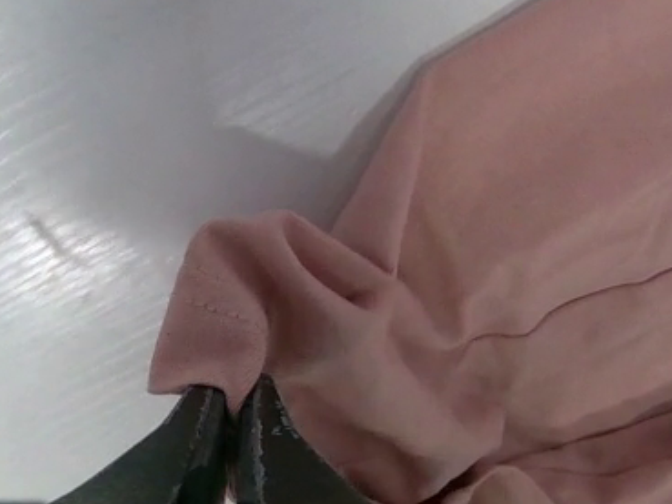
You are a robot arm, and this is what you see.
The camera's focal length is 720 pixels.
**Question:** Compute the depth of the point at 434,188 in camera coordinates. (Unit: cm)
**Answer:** Roughly 18.2cm from the viewpoint.

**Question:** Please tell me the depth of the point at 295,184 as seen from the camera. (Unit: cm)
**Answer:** Roughly 17.2cm from the viewpoint.

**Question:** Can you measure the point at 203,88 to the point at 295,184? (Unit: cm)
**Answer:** It comes to 3.2cm.

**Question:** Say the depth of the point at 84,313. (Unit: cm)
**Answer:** Looks like 17.3cm.

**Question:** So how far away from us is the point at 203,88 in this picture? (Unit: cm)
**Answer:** Roughly 15.5cm.

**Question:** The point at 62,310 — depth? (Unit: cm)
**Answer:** Around 17.1cm.

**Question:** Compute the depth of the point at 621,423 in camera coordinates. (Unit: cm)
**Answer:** Looks like 23.7cm.

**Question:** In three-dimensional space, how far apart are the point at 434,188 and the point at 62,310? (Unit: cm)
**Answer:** Best guess: 9.7cm.

